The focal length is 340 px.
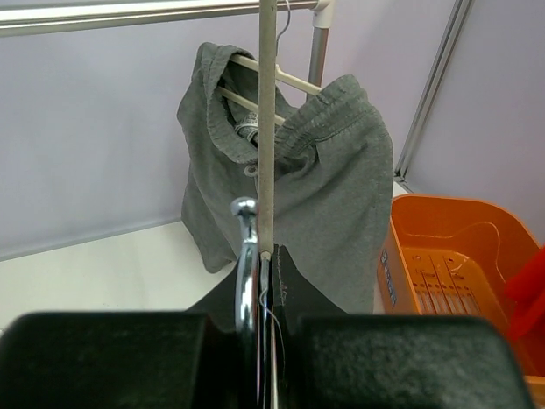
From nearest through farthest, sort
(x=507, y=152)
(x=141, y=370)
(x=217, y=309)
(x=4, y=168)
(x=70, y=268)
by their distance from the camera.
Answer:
1. (x=141, y=370)
2. (x=217, y=309)
3. (x=4, y=168)
4. (x=70, y=268)
5. (x=507, y=152)

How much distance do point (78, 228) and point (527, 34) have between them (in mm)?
1046

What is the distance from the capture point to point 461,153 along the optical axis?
2.966 feet

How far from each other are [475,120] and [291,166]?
651 mm

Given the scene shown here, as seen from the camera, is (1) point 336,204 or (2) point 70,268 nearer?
(1) point 336,204

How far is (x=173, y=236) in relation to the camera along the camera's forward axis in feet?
2.62

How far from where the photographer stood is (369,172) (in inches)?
14.24

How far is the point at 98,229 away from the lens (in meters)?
0.78

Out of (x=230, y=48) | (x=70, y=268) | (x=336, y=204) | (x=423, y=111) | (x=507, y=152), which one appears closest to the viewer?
(x=336, y=204)

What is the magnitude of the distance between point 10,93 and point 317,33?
498 millimetres

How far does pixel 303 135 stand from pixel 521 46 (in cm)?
64.5

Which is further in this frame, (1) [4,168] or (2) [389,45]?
(2) [389,45]

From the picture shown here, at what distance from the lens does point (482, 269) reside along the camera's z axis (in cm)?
74.3

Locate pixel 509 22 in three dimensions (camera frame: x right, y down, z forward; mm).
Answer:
(509, -391, 730)

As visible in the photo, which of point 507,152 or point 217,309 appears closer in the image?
point 217,309

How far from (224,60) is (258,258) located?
39.1 centimetres

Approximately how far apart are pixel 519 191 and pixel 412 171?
0.33 meters

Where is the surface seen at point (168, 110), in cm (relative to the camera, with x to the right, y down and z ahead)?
(-20.8, -18.8, 68.6)

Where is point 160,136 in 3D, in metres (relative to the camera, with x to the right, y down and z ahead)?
(-0.232, -0.142, 0.711)

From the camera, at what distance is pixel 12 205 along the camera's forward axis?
66.8 cm

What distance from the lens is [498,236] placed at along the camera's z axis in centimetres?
70.8

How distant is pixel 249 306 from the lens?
0.268 feet

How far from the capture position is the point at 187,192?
2.593 ft
